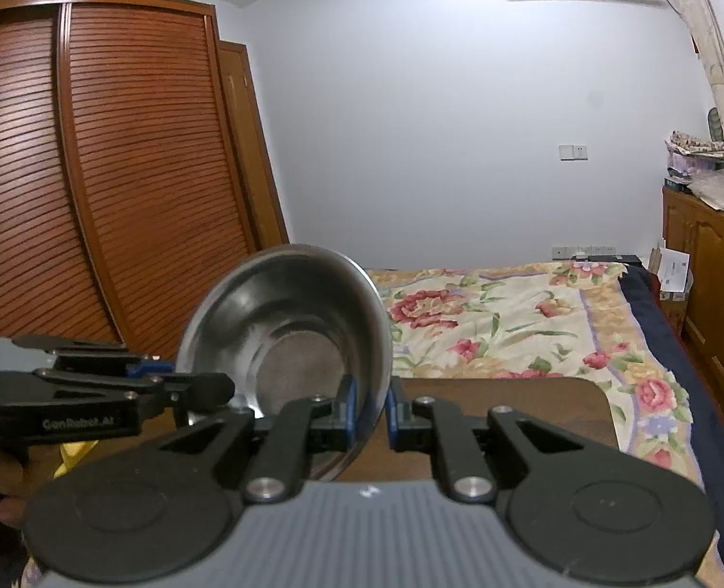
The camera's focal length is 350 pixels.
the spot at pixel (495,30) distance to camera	1.38 m
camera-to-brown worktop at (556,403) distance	0.31 m
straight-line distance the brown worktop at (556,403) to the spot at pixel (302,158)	2.12 m
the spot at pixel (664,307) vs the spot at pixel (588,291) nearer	the spot at pixel (588,291)
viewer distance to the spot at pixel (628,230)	1.53 m
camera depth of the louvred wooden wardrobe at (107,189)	0.78 m
